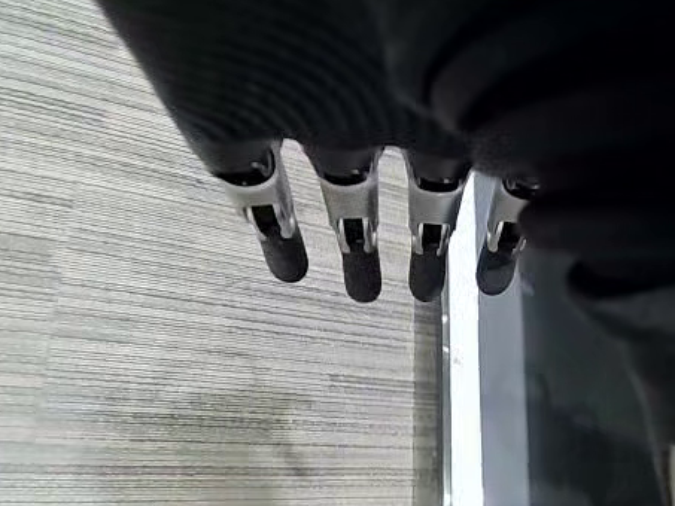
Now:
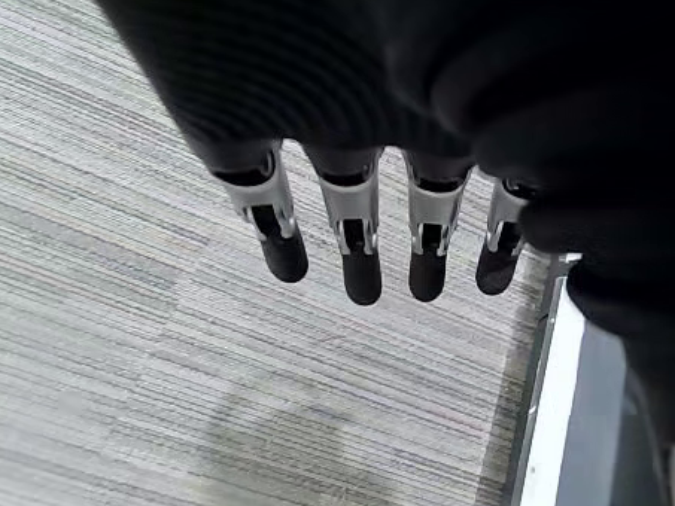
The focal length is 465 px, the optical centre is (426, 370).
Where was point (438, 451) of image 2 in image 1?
[370, 368]
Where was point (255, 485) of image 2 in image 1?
[203, 437]
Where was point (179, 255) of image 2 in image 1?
[45, 224]
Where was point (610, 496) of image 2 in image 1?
[524, 369]
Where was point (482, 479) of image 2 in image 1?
[415, 385]
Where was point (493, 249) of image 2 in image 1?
on the gripper
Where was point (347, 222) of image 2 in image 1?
on the gripper
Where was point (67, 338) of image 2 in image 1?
out of view
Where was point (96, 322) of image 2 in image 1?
out of view
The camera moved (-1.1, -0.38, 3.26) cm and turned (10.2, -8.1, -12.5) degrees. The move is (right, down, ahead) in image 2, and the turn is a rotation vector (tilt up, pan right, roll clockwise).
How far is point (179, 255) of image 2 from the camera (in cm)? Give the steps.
Same point in image 1: (45, 224)
Lens distortion: small
Corrected for the turn = (45, 224) rotated by (-10.2, 8.1, 12.5) degrees = (184, 258)
Parallax in x = 184 - 179 = 5 px, too small to triangulate
Depth by eye ≈ 52.9 cm
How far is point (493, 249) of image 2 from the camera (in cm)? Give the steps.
Same point in image 1: it moves with the camera, so can't triangulate
Depth by eye ≈ 17.2 cm
